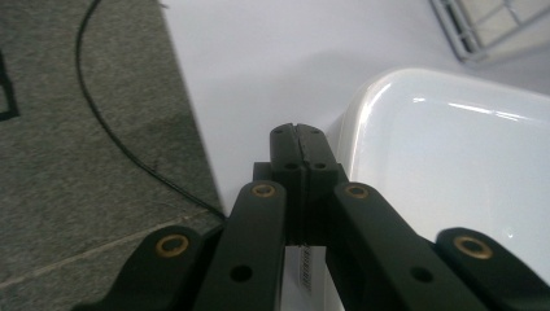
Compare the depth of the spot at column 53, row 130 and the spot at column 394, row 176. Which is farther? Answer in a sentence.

The spot at column 53, row 130 is more distant.

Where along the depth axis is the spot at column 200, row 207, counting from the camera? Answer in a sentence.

Its depth is about 76 cm.

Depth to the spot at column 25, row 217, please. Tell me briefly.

69 cm.

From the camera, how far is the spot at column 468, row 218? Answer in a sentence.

That's 17 cm.

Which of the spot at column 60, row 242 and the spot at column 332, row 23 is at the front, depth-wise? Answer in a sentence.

The spot at column 332, row 23 sits closer.

